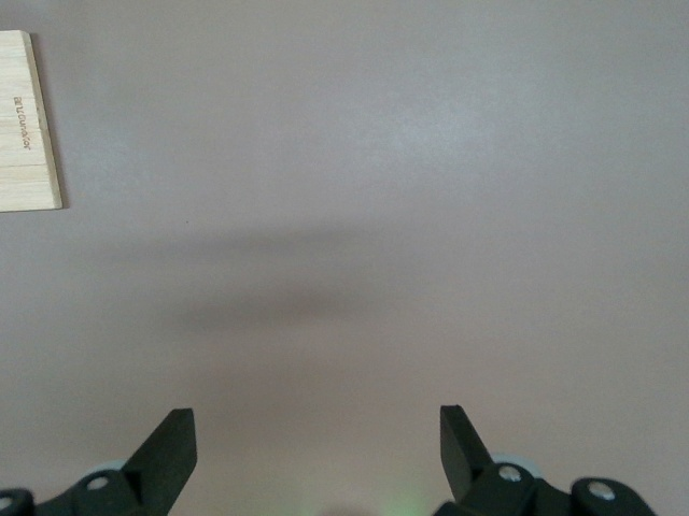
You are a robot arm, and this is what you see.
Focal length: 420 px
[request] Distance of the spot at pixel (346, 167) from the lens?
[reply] 58.5 cm
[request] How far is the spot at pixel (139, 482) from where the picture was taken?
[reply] 11.4 cm
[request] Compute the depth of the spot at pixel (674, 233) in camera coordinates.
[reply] 58.0 cm
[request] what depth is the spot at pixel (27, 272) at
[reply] 64.0 cm
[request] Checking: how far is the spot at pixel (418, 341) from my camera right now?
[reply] 63.2 cm
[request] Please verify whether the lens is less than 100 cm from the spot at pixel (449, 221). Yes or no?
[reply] Yes
